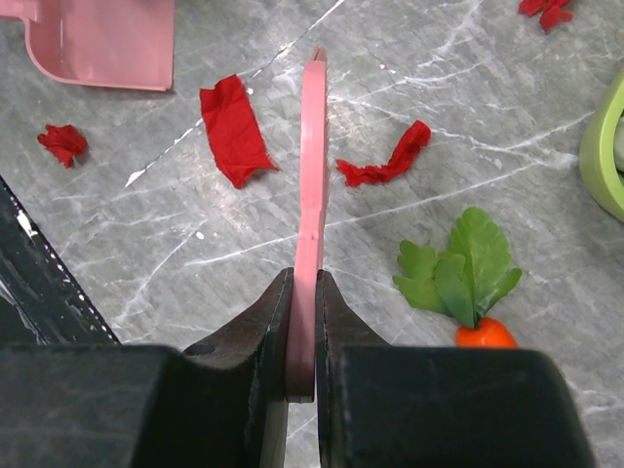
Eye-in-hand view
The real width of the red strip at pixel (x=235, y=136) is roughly 4.8 cm.
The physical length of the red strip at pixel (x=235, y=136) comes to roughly 8.5 cm.
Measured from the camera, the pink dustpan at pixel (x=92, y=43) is 37.0 cm away.
